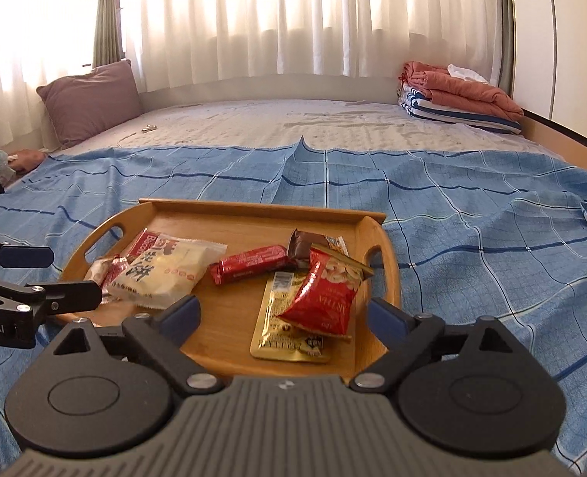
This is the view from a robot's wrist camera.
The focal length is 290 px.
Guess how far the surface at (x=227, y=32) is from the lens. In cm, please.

122.2 centimeters

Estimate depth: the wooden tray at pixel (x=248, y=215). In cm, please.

39.2 centimeters

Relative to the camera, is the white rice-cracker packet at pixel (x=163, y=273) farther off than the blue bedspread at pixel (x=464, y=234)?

Nope

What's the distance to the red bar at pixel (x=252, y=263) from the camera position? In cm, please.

28.7 centimeters

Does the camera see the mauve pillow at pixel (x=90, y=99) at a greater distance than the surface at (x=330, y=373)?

Yep

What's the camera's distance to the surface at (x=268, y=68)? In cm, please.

131.9 centimeters

